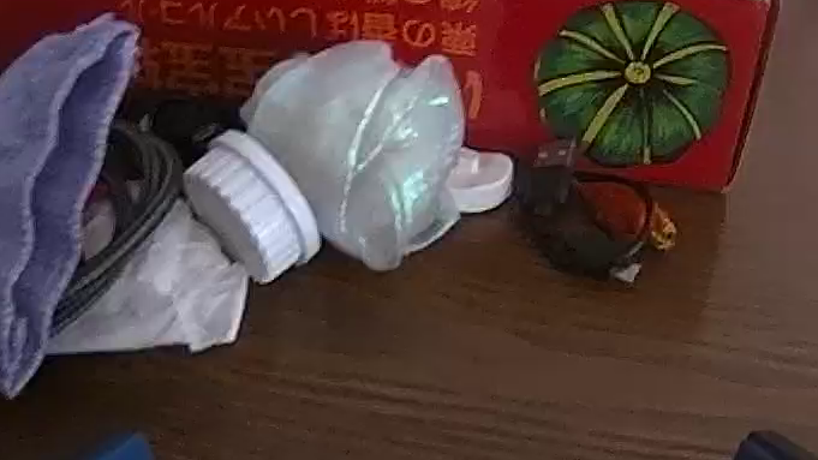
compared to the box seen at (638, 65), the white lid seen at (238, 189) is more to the left in this shot.
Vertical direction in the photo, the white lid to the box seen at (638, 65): up.
